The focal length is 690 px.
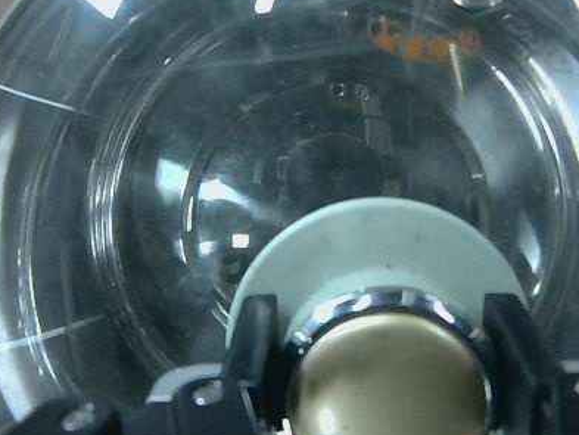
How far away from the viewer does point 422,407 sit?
0.452ft

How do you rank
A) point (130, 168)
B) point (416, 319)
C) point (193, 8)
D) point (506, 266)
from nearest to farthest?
1. point (416, 319)
2. point (506, 266)
3. point (193, 8)
4. point (130, 168)

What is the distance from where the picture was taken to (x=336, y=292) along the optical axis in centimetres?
14.7

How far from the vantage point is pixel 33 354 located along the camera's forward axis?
0.216 metres

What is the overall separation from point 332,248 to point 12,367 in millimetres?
113

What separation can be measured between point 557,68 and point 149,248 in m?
0.147

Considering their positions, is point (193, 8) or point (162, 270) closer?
point (193, 8)

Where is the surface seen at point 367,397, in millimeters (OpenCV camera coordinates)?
(16, 35, 139)

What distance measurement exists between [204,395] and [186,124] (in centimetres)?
13.1

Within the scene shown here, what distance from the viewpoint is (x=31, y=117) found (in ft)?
0.664

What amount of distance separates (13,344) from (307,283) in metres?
0.106

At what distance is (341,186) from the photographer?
22.8 centimetres

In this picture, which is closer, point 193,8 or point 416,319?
point 416,319

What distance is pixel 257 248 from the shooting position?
0.238 m

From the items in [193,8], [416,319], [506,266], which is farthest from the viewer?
[193,8]

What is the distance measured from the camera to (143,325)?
0.246 metres

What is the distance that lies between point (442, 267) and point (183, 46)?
11.1 centimetres

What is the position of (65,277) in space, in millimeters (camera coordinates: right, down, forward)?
(-70, 19, 223)

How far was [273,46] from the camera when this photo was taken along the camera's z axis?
217 millimetres

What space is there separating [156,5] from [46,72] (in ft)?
0.122

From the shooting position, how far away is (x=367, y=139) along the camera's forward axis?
0.742 ft

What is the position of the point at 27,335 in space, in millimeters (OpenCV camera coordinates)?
(-79, 35, 215)

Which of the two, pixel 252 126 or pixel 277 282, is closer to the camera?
pixel 277 282
